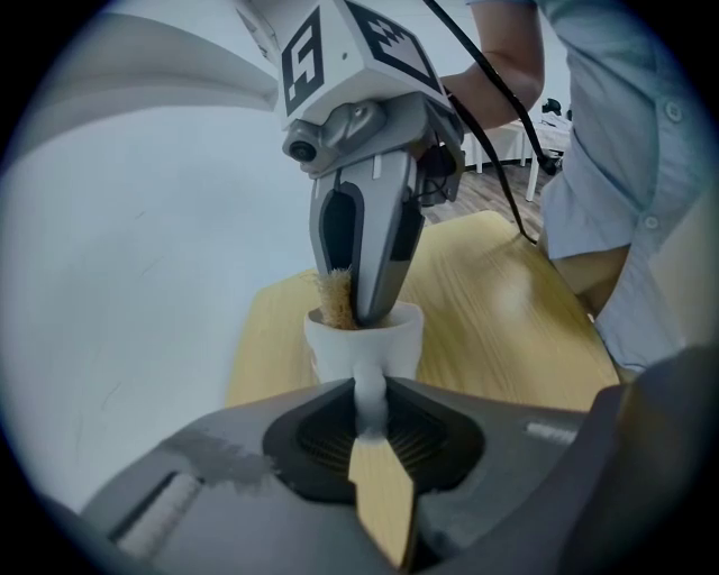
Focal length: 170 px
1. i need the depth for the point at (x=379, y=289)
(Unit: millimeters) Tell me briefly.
Roughly 90 mm.
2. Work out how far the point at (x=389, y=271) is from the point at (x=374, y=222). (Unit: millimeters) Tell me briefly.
Around 26 mm, point to point.
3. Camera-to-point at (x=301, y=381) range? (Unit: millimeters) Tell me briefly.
227 mm, roughly.
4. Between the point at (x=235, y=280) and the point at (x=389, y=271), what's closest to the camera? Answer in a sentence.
That's the point at (x=389, y=271).
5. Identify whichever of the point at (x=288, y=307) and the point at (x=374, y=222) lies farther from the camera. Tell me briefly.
Probably the point at (x=288, y=307).
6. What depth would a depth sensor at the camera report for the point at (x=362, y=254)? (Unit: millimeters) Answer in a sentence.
It's roughly 89 mm from the lens.
